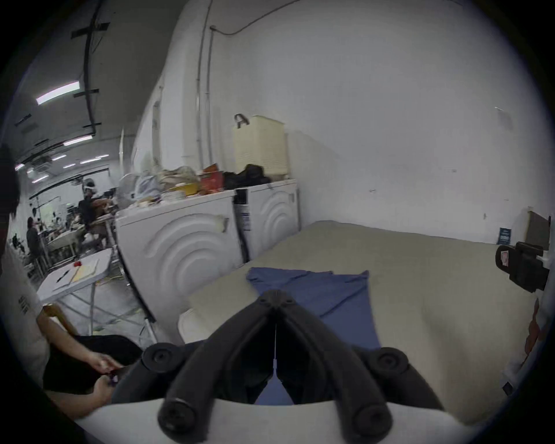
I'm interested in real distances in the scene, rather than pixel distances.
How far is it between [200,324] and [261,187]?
0.776 meters

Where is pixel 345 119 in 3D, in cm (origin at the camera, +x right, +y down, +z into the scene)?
(51.5, -78.6, 102.2)

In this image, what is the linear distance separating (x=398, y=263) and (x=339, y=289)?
36.1 centimetres

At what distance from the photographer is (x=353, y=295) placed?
1.544ft

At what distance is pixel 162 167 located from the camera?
178.9cm

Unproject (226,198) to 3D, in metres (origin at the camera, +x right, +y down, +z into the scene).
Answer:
(-0.254, -0.118, 0.777)

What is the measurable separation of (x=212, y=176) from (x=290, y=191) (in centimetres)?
65.0

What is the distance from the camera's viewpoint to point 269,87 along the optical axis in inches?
50.05

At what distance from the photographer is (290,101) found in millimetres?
1220

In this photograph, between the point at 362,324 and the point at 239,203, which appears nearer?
the point at 362,324

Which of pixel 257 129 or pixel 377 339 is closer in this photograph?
pixel 377 339

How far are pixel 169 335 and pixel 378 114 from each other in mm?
1818

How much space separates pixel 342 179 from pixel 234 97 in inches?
63.14

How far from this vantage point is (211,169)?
76.0 centimetres

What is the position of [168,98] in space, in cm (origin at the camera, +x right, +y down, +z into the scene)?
(-134.5, -153.7, 133.6)

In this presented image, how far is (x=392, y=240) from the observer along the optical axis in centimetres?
84.0

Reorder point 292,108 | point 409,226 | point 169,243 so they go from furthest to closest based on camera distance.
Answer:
point 292,108 → point 409,226 → point 169,243

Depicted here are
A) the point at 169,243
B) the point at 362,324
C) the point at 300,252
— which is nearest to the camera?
the point at 362,324

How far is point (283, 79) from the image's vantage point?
1.166 metres

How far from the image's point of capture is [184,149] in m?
1.339

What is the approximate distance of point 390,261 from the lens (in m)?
0.632

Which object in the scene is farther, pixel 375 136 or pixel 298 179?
pixel 298 179

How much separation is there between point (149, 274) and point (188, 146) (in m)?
1.352
